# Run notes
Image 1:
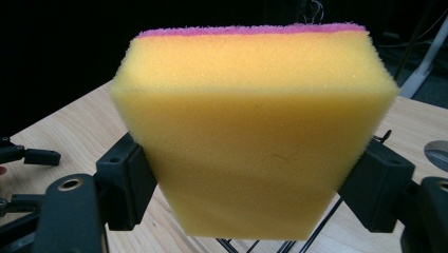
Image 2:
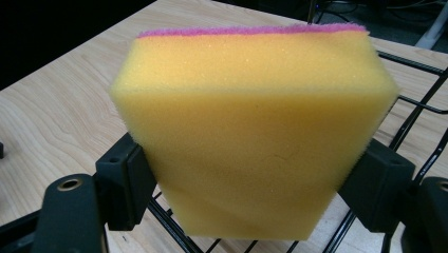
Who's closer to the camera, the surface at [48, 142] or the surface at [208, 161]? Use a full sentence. When the surface at [48, 142] and the surface at [208, 161] are compared by distance to the camera, the closer is the surface at [208, 161].
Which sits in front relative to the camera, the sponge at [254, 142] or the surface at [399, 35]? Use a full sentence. Comparing how far the sponge at [254, 142] and the surface at [399, 35] are from the camera, the nearer is the sponge at [254, 142].
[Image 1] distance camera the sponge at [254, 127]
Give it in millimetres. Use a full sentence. The camera's distance to the sponge at [254, 127] comes out to 51 mm.
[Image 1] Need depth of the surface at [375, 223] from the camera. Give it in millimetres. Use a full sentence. From the lens, the surface at [375, 223] is about 67 mm away.
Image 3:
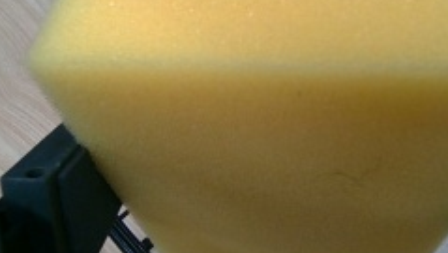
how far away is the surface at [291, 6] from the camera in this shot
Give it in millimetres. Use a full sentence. The camera sees the surface at [291, 6] at a depth of 48 mm.
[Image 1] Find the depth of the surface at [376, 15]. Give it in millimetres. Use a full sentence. Relative to the camera, the surface at [376, 15] sits at a depth of 1153 mm.
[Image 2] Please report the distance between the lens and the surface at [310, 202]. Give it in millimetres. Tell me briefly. The surface at [310, 202] sits 78 mm from the camera.
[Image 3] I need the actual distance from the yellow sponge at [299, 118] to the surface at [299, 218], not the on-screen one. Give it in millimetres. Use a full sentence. The actual distance between the yellow sponge at [299, 118] and the surface at [299, 218] is close to 29 mm.
